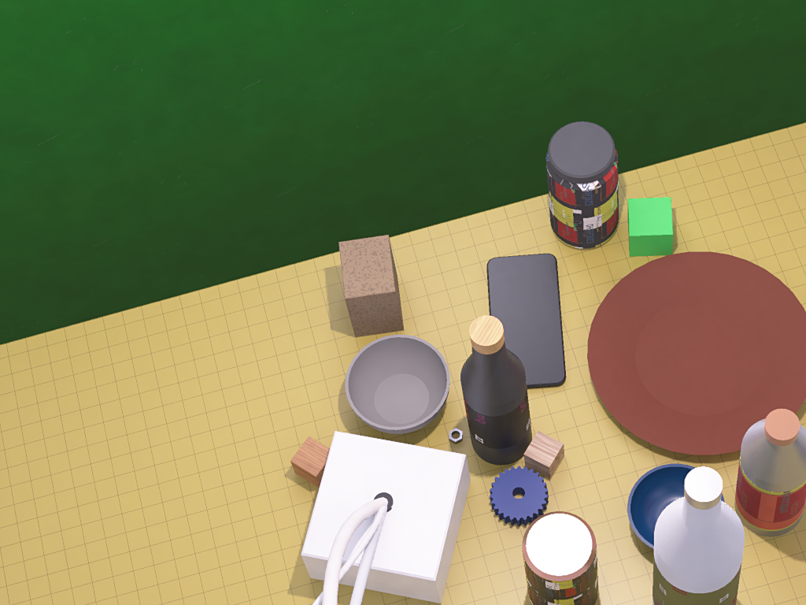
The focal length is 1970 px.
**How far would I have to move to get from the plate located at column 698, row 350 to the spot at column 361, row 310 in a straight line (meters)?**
0.34

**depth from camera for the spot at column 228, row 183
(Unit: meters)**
2.38

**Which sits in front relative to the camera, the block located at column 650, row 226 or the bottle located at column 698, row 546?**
bottle

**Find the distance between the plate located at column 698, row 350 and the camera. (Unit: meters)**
1.95

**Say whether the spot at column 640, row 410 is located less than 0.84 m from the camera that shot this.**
no

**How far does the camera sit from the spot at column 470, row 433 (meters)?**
1.91

